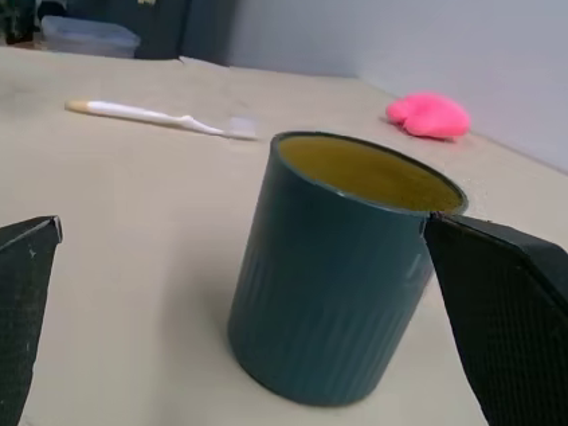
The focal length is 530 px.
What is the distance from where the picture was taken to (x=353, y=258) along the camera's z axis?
182mm

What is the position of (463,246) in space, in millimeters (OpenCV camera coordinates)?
(30, 6, 93)

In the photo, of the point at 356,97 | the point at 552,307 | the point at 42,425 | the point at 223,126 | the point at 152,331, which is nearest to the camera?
the point at 552,307

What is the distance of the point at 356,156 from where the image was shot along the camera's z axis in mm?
235

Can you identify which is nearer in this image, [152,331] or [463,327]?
[463,327]

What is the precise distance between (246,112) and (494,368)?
51.8 cm

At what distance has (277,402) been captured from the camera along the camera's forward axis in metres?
0.21

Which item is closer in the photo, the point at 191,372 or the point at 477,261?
the point at 477,261

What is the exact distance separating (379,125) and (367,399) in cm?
50.3

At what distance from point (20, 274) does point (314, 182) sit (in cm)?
11.4

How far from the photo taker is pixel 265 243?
0.20 metres

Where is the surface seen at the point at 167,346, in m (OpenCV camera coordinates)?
(-0.050, 0.057, 0.226)

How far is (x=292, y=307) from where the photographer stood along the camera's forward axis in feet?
0.65

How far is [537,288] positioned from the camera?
0.241ft

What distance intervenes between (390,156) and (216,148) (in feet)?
0.82

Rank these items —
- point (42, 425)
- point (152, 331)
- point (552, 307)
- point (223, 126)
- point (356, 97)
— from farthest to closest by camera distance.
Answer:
point (356, 97), point (223, 126), point (152, 331), point (42, 425), point (552, 307)

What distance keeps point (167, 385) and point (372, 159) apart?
0.417 ft

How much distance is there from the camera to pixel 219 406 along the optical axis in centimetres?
20.4

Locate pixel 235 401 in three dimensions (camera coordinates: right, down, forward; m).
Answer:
(-0.019, 0.074, 0.209)

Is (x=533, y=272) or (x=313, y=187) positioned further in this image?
(x=313, y=187)

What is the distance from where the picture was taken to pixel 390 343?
20.8 cm

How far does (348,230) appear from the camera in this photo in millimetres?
178

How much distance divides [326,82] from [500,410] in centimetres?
80.0
